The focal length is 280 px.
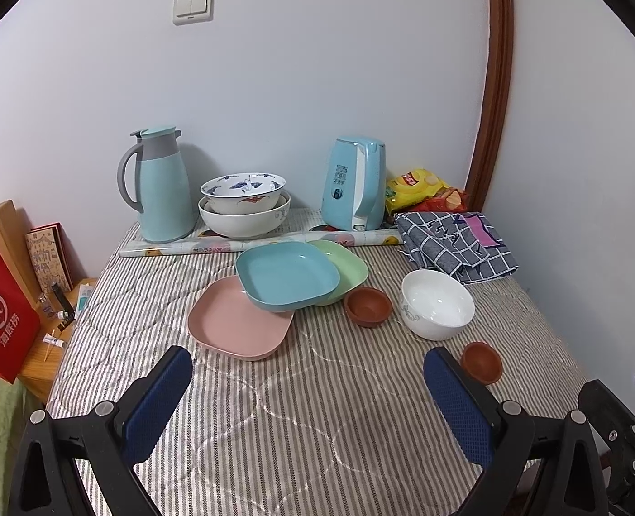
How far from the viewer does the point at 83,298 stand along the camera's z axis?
53.1 centimetres

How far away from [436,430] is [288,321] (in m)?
0.246

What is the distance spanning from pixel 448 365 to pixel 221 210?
506 mm

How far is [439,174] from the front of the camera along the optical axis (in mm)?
754

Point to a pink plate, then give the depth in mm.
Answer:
(236, 322), 384 mm

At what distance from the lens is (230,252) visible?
52.8 cm

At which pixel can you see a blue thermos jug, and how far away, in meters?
(159, 185), 0.479 meters

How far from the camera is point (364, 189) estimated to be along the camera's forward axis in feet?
1.655

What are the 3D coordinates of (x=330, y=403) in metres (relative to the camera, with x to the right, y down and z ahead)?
(0.016, 0.172, 0.300)

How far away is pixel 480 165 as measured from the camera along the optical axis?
0.717 meters

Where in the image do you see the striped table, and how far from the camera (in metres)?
(267,429), 0.265 metres

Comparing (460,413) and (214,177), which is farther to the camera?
(214,177)

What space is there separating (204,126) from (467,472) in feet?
2.586

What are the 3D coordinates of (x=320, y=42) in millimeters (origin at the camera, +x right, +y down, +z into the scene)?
(11, -498, 500)

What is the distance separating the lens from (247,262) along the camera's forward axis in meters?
0.434

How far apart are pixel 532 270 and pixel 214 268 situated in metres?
0.779

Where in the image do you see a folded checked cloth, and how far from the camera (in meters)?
[457, 244], 0.553 meters

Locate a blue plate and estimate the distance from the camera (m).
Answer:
[288,279], 0.426 m

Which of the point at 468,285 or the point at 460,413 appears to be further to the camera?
the point at 468,285

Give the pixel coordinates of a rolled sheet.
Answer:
(259, 242)

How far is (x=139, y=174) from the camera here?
17.96 inches

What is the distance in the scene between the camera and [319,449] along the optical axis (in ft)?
0.822

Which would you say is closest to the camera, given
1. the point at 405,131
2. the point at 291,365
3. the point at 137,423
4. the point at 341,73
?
the point at 137,423
